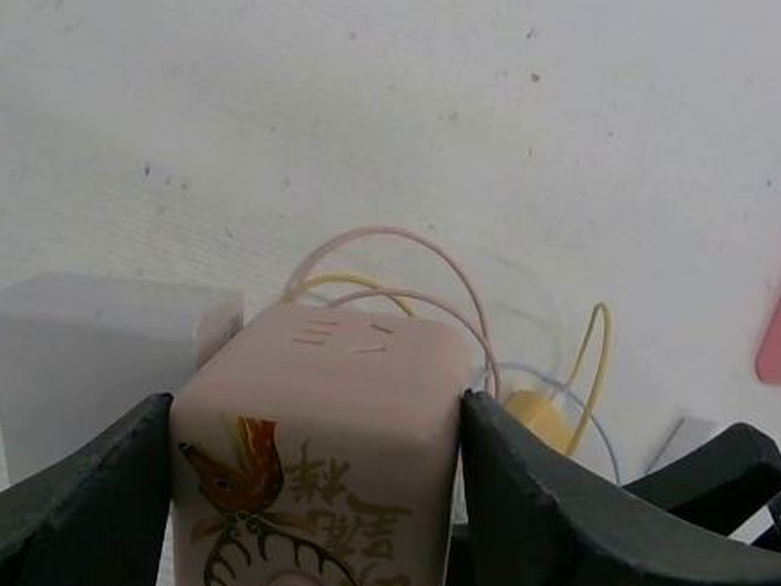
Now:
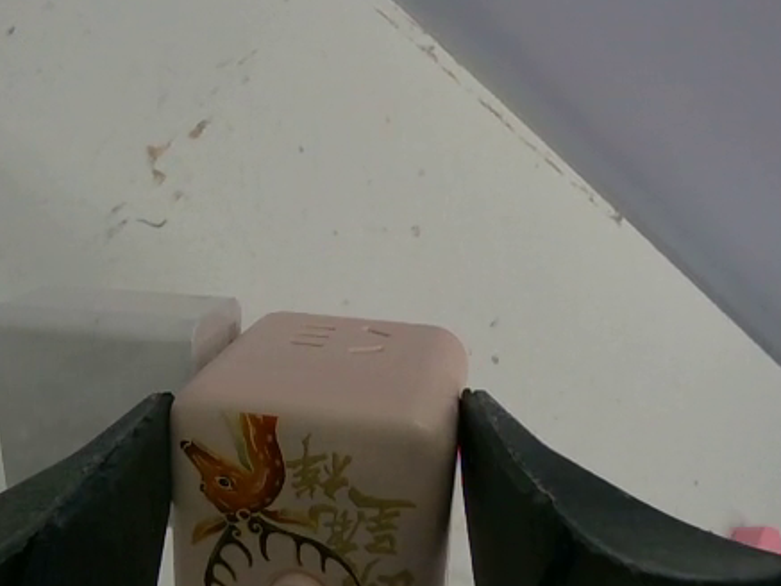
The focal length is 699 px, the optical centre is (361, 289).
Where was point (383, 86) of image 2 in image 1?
out of view
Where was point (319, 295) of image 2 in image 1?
[320, 31]
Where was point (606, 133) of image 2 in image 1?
out of view
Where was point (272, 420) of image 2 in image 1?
moved
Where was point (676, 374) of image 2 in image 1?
[748, 64]
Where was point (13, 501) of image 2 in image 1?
on the gripper
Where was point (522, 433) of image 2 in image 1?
on the gripper
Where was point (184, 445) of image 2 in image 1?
moved
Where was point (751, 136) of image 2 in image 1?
out of view
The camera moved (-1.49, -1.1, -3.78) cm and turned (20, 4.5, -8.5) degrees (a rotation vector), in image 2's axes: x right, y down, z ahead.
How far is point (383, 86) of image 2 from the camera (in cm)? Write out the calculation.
In image 1: out of view, so can't triangulate
Depth by eye ≈ 50.0 cm
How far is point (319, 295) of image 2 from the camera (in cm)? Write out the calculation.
In image 1: (320, 31)
Lens distortion: small
Corrected for the turn = (320, 31) rotated by (-20, -4.5, 8.5) degrees = (288, 277)
Parallax in x = 288 - 319 = -31 px
Pixels from centre = 288 - 361 = -73 px
Depth = (focal length × move right - pixels from centre × move ahead) / parallax = (699 × (-1.49) - (-73) × (-3.78)) / (-31) = (-1041.51 - 275.94) / (-31) = -1317.45 / (-31) = 42.5 cm
